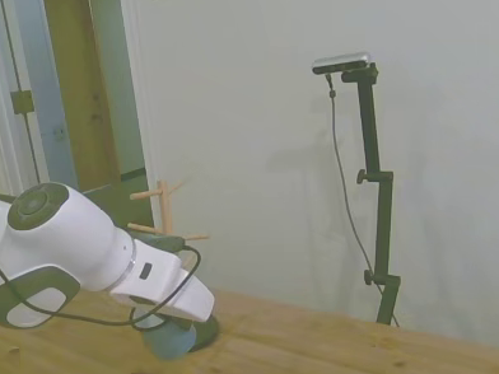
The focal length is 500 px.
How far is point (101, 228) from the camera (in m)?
0.56
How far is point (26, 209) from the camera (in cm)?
53.2
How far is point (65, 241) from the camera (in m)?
0.53
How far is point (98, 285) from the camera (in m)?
0.59
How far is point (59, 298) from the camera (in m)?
0.56
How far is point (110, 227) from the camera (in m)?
0.57
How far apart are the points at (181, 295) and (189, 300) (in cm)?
1.3
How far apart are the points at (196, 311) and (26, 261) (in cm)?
21.5
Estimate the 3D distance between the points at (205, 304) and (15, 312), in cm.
22.8
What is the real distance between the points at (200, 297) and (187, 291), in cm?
2.3
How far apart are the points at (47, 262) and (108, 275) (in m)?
0.08
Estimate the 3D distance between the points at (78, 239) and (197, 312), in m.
0.18
